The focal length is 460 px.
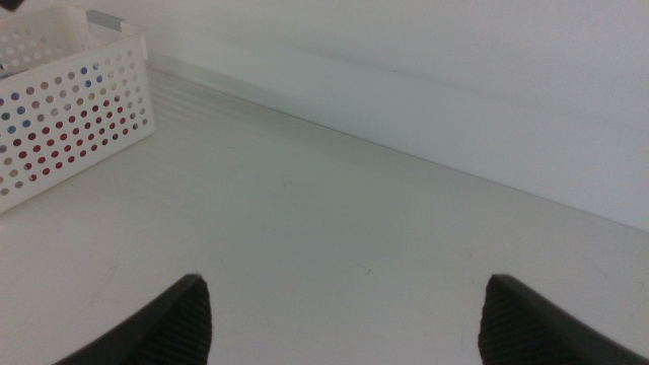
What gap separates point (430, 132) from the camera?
0.594 m

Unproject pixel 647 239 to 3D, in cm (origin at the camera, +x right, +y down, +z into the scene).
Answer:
(34.7, 6.2, 49.3)

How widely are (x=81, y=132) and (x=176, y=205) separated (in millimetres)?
148

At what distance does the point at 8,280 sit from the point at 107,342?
0.450 meters

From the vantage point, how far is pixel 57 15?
0.640 meters

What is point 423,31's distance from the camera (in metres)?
0.529

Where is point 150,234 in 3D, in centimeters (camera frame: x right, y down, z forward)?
(-18.5, 5.6, 49.0)

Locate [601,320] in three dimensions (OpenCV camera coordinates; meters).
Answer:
(0.248, 0.124, 0.411)

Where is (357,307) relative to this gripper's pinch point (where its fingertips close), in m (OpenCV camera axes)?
(0.024, 0.083, 0.302)

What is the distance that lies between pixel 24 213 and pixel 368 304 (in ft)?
1.293

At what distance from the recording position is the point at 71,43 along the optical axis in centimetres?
67.2

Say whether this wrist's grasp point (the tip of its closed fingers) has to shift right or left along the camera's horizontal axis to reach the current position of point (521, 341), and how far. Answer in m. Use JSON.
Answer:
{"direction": "right", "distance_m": 0.035}

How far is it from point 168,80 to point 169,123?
0.492ft

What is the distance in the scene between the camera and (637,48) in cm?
42.6

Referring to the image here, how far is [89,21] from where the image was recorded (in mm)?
629

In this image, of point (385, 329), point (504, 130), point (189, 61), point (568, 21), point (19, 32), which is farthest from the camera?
point (189, 61)

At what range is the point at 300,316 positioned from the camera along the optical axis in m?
0.412

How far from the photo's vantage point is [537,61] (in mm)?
479

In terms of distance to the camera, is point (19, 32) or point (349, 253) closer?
point (349, 253)

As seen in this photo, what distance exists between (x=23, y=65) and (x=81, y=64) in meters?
0.186

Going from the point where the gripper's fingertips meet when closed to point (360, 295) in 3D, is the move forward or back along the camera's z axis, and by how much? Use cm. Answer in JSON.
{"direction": "forward", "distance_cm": 31.3}

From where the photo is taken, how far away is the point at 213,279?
0.445 meters

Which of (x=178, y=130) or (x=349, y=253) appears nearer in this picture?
(x=349, y=253)

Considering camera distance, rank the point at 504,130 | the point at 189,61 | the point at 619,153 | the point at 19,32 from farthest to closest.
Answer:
the point at 189,61, the point at 19,32, the point at 504,130, the point at 619,153

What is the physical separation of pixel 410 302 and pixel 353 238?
3.78 inches

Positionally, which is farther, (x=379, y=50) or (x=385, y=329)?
(x=379, y=50)

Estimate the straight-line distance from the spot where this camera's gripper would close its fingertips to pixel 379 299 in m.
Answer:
0.323
